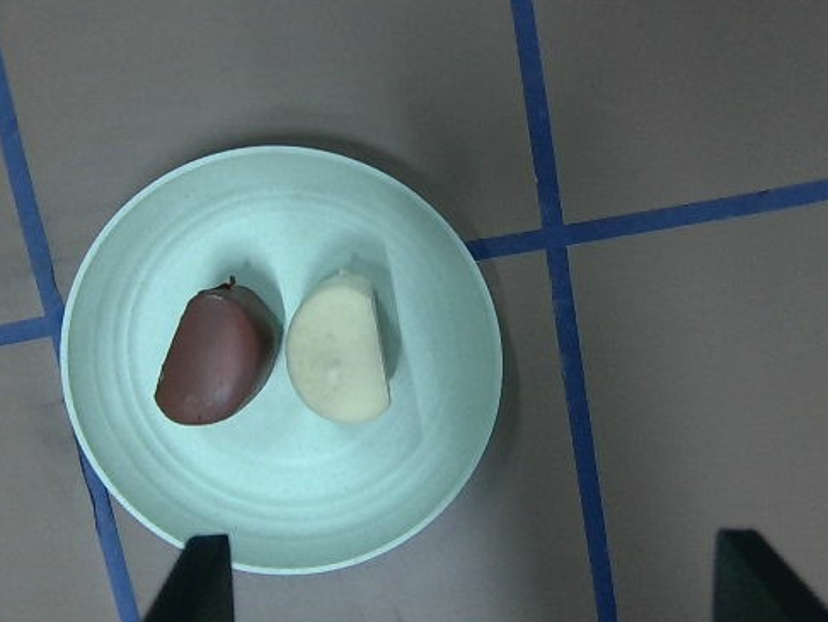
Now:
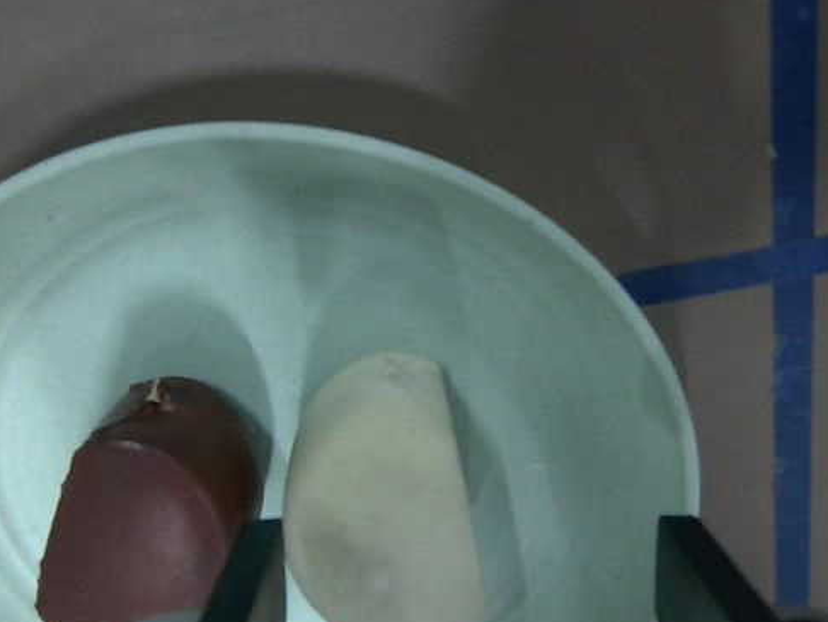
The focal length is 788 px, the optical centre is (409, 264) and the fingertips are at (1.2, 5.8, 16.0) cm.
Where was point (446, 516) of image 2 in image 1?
[366, 340]
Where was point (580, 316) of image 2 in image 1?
[441, 256]
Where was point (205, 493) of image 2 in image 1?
[250, 327]
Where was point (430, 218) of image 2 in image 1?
[367, 204]
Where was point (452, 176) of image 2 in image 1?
[374, 174]
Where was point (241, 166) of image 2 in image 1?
[277, 172]
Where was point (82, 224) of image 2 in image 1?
[200, 202]
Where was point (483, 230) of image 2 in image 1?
[392, 209]
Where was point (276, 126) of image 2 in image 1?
[294, 148]
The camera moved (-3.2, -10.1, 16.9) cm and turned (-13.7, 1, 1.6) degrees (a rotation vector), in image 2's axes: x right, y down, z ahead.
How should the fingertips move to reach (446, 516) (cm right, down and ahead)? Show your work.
In image 1: (366, 340)
Lens distortion: small
With the camera's turn undone = (366, 340) rotated by (13.7, -1, -1.6) degrees = (351, 152)
Disparity in y = 152 - 516 = -364 px
Pixels from centre = 152 - 264 = -112 px
Depth = (focal length · move down - pixels from centre · move ahead) / disparity = (788 · (-10.1) - (-112) · 16.9) / (-364) = (-7958.8 - (-1892.8)) / (-364) = -6066 / (-364) = 16.7 cm
Right of the camera = (x - centre x) · depth / focal length = (446 - 409) · 16.7 / 788 = 0.8 cm
Down from the camera = (y - centre y) · depth / focal length = (516 - 264) · 16.7 / 788 = 5.3 cm
From the fingertips = (right, down, depth) - fingertips = (0.8, 5.3, 16.7) - (1.2, 5.8, 16.0) = (-0.4, -0.5, 0.7) cm
Would the fingertips close on that exact spot? maybe
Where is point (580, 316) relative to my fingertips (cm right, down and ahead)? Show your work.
In image 1: (441, 256)
Lens distortion: small
With the camera's turn undone = (441, 256) rotated by (13.7, -1, -1.6) degrees = (425, 63)
Disparity in y = 63 - 316 = -253 px
Pixels from centre = 63 - 264 = -201 px
Depth = (focal length · move down - pixels from centre · move ahead) / disparity = (788 · (-10.1) - (-201) · 16.9) / (-253) = (-7958.8 - (-3396.9)) / (-253) = -4561.9 / (-253) = 18.0 cm
Right of the camera = (x - centre x) · depth / focal length = (580 - 409) · 18.0 / 788 = 3.9 cm
Down from the camera = (y - centre y) · depth / focal length = (316 - 264) · 18.0 / 788 = 1.2 cm
From the fingertips = (right, down, depth) - fingertips = (3.9, 1.2, 18.0) - (1.2, 5.8, 16.0) = (2.7, -4.6, 2.0) cm
Would the fingertips close on that exact spot? no
